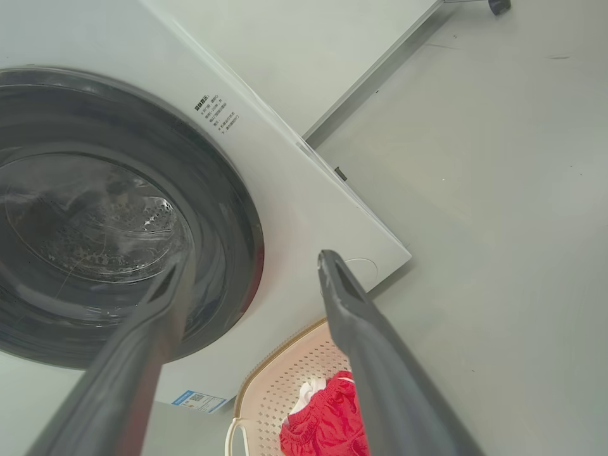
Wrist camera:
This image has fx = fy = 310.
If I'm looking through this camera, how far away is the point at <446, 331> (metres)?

0.509 metres.

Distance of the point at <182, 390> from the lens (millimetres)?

646 millimetres.

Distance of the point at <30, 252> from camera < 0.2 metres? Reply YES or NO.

NO.

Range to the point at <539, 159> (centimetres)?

57.5 centimetres.

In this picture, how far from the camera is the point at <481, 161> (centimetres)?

65.2 centimetres.

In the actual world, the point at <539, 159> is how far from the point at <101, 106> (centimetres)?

66.5 centimetres.

